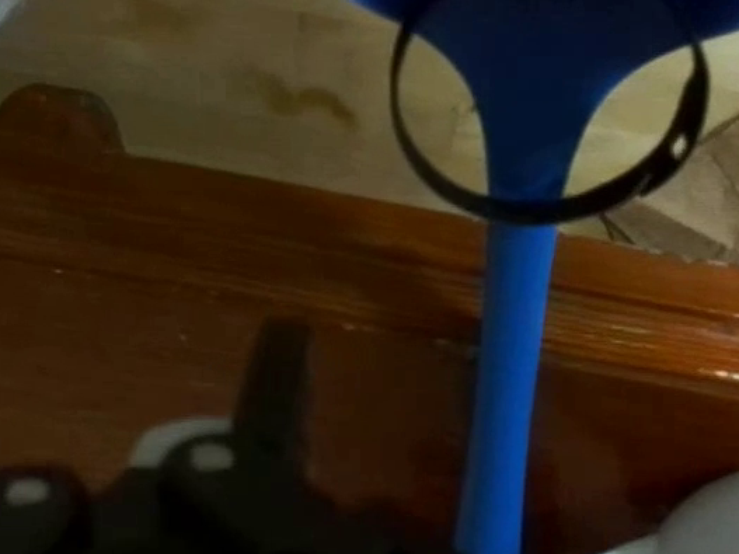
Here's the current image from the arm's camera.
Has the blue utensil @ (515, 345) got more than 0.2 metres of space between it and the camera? yes
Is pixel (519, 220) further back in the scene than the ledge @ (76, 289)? no
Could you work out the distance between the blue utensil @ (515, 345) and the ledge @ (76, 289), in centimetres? I'd say 10.9 centimetres.
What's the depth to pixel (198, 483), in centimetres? Roughly 11.1 centimetres from the viewpoint.
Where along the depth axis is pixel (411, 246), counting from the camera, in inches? About 10.2 inches from the camera.
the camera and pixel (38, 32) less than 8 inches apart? no
